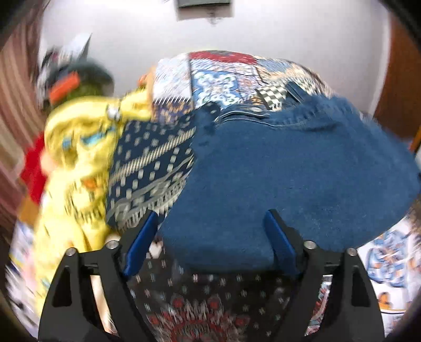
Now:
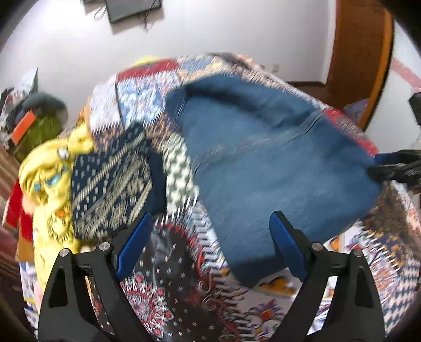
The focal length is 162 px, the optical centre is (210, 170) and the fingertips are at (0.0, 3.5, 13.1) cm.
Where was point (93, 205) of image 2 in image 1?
[148, 183]
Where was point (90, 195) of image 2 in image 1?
[145, 169]
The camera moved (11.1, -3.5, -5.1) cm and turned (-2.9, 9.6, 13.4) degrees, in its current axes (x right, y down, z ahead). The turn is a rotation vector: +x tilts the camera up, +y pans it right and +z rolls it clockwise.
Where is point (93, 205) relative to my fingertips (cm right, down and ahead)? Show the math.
Same point in image 1: (148, 183)
Lens distortion: too large to triangulate
Estimated depth ~ 23.8 cm
Right of the camera ~ -21.9 cm
Down from the camera ~ 6.5 cm
Offset = (right, down, depth) - fingertips = (-21.9, 6.5, 23.8) - (0.0, 3.5, 13.1) = (-21.9, 3.0, 10.7) cm
Between the fingers? no
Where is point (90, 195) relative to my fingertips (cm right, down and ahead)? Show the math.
Same point in image 1: (145, 169)
Lens distortion: too large to triangulate
Estimated depth ~ 25.1 cm
Right of the camera ~ -23.6 cm
Down from the camera ~ 4.9 cm
Offset = (right, down, depth) - fingertips = (-23.6, 4.9, 25.1) - (0.0, 3.5, 13.1) = (-23.6, 1.4, 12.0) cm
Between the fingers? no
